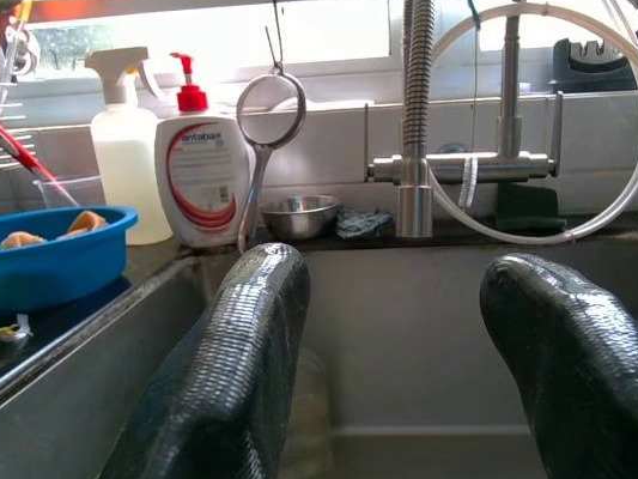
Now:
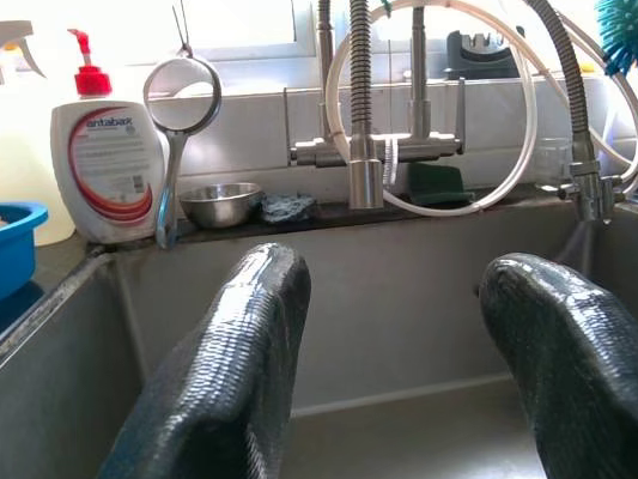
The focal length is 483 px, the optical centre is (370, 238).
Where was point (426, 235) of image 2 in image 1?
hidden
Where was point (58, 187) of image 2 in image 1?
[158, 193]
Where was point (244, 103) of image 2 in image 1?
[332, 118]
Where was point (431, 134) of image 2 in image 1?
[520, 154]
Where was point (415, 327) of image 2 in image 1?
[492, 360]
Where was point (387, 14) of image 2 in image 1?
[476, 26]
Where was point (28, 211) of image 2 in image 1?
[123, 214]
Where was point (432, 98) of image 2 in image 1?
[527, 114]
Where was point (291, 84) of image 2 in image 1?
[380, 99]
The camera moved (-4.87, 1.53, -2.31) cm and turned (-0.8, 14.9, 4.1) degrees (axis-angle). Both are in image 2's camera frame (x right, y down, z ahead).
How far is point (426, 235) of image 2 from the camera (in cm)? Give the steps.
Same point in image 1: hidden, so can't triangulate
Estimated depth ≈ 51.1 cm
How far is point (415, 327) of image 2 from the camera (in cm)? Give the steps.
Same point in image 1: (492, 360)
Lens distortion: small
Corrected for the turn = (492, 360) rotated by (0.8, -14.9, -4.1) degrees = (372, 345)
Parallax in x = 372 - 415 = -43 px
Pixels from centre = 372 - 370 = 2 px
Depth = (focal length × move right - pixels from centre × move ahead) / parallax = (483 × (-4.87) - 2 × (-2.31)) / (-43) = (-2352.21 - (-4.62)) / (-43) = -2347.59 / (-43) = 54.6 cm
